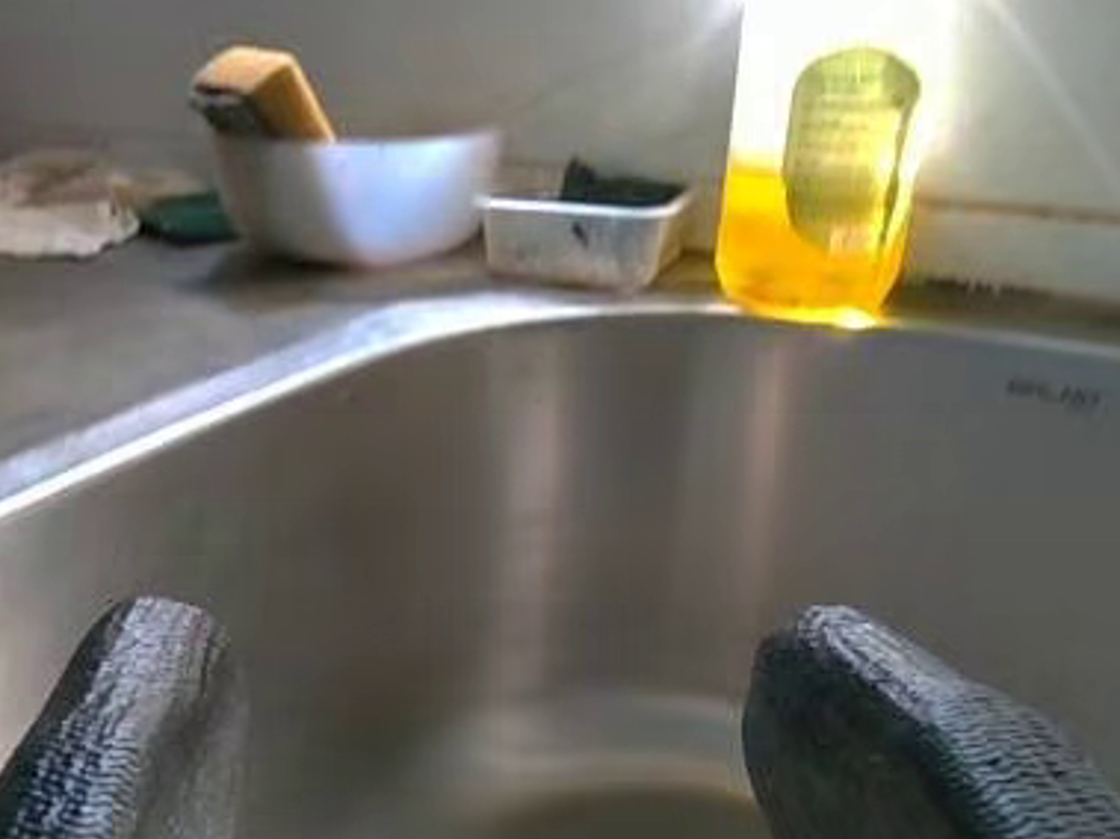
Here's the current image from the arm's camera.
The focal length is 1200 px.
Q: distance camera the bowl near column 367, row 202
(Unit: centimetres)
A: Approximately 48.0 cm
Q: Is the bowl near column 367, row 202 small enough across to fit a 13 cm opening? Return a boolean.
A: True
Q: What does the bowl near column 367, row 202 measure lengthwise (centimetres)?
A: Approximately 10.8 cm
